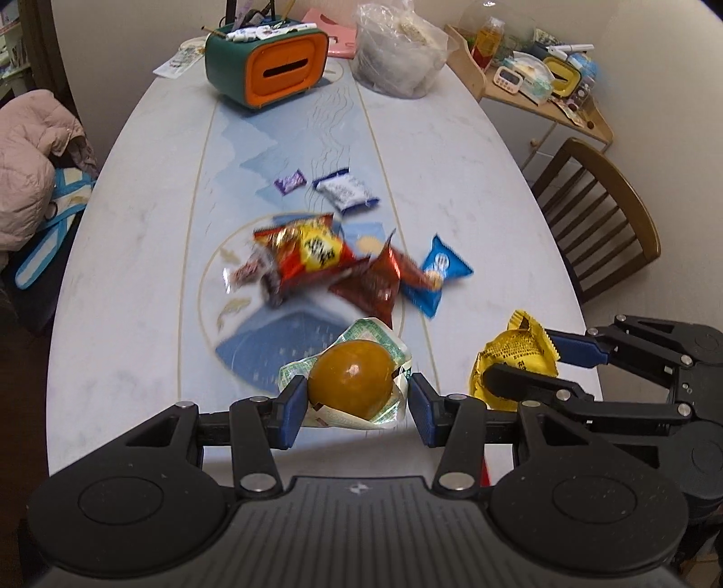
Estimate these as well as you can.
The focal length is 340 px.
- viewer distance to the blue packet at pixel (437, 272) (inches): 16
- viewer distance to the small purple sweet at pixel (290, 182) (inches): 18
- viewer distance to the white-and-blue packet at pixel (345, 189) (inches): 18
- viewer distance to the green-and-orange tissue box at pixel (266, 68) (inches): 18
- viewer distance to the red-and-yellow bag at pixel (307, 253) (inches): 14
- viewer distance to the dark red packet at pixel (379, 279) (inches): 15
